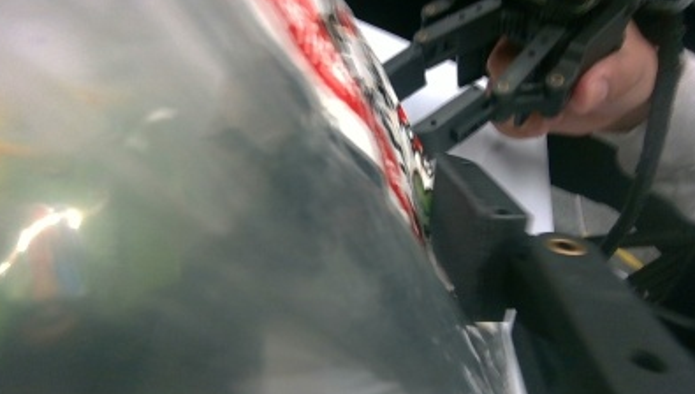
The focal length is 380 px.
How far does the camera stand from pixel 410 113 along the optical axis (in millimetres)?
314

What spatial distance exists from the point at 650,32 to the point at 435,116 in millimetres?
159

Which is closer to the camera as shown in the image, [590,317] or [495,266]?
[590,317]

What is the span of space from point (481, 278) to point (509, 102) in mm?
134

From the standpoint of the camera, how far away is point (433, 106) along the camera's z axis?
33.4 centimetres

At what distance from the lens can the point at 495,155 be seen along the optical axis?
0.302 metres

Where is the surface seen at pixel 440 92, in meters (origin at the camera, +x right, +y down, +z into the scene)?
(0.087, -0.098, 0.357)

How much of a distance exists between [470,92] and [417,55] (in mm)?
42

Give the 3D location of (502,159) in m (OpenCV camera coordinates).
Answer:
(0.122, -0.030, 0.300)

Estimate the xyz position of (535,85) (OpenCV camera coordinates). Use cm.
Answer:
(8.9, -5.3, 18.1)

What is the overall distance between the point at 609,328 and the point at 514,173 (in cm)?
26.5

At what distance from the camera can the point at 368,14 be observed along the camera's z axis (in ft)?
1.533

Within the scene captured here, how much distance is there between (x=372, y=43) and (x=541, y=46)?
227mm

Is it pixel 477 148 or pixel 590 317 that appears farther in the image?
pixel 477 148

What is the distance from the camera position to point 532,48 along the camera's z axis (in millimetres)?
186

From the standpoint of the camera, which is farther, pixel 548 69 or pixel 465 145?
pixel 465 145

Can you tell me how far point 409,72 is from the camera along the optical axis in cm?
20.9

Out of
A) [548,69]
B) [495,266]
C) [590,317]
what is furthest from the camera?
[548,69]

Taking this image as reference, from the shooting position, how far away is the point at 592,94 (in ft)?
0.672

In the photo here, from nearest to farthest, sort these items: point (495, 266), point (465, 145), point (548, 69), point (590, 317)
point (590, 317) < point (495, 266) < point (548, 69) < point (465, 145)

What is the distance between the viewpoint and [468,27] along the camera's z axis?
21.4 centimetres

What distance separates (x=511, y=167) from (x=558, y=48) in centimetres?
12.0

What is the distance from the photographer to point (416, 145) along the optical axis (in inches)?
6.70
